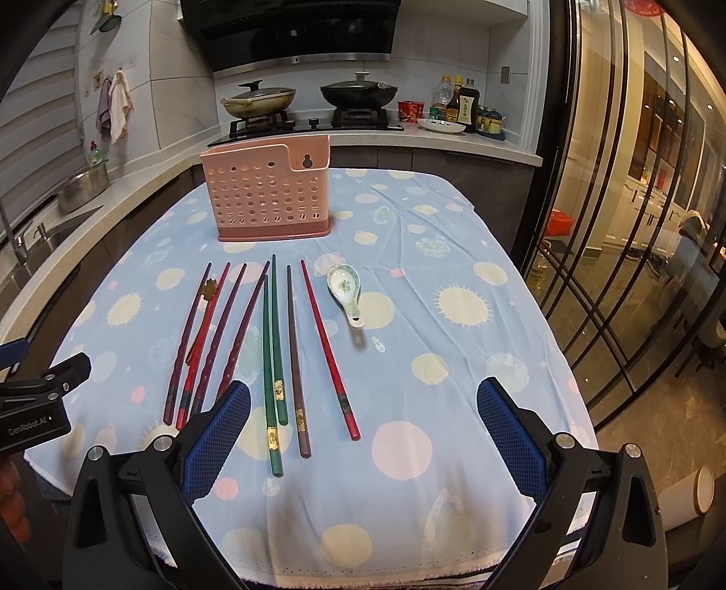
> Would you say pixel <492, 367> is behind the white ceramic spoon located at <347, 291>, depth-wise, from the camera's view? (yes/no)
No.
